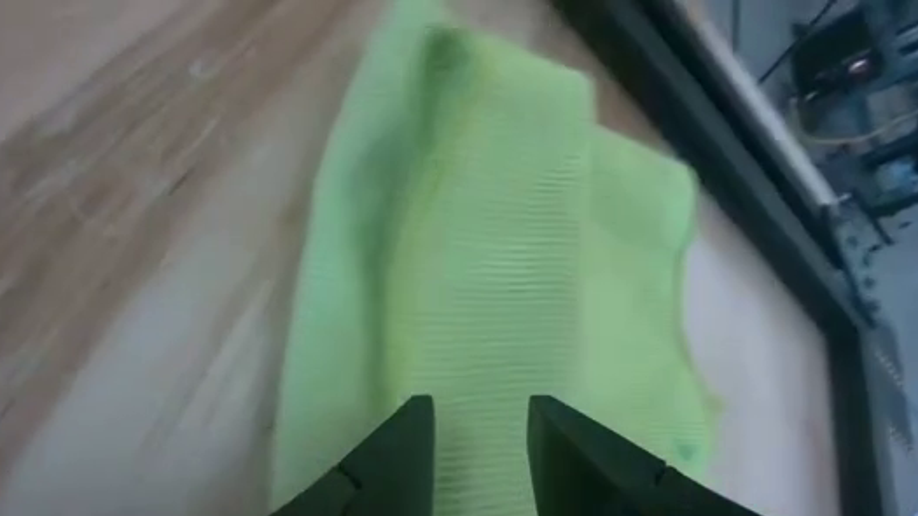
Q1. what's the side-to-side gap from the fingers to the green cloth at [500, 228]
Report lengths in mm.
A1. Looks like 7 mm right.

Q2. i need the depth for the green cloth
Report lengths in mm.
A2. I'd say 133 mm.

